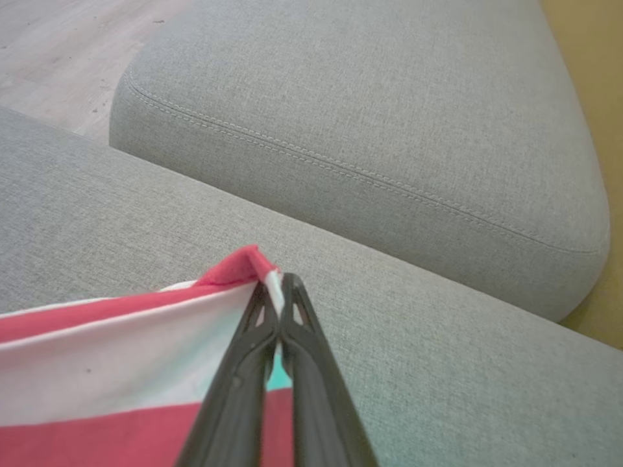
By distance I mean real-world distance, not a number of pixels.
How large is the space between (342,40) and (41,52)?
0.97m

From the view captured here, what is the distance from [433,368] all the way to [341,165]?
0.649ft

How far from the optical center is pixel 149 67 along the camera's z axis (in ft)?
1.08

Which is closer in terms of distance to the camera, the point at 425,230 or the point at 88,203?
the point at 88,203

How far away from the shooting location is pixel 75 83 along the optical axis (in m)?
0.80

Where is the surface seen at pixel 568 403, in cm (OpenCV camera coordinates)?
(13.9, 9.2, 17.7)

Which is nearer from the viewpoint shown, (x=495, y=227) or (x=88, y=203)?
(x=88, y=203)

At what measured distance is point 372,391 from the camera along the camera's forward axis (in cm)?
14.9

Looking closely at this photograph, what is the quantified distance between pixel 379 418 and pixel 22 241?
19.8cm

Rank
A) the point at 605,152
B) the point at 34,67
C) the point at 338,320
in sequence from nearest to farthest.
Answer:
the point at 338,320 → the point at 605,152 → the point at 34,67

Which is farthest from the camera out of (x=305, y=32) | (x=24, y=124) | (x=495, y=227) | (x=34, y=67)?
(x=34, y=67)

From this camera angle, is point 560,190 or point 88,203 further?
point 560,190

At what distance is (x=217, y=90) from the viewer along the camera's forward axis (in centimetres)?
31.7

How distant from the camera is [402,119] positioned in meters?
0.33

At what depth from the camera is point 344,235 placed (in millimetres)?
323

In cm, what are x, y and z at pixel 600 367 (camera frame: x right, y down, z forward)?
(18.1, 8.4, 20.8)

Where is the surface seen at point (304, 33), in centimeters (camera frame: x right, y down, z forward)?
(-0.9, -22.5, 37.7)

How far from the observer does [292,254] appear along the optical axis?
19.6 centimetres

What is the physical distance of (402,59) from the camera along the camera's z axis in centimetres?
38.0

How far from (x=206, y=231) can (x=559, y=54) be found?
646 millimetres

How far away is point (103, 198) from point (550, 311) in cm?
42.0

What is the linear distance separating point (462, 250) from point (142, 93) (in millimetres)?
350

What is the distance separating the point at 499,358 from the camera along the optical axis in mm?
186
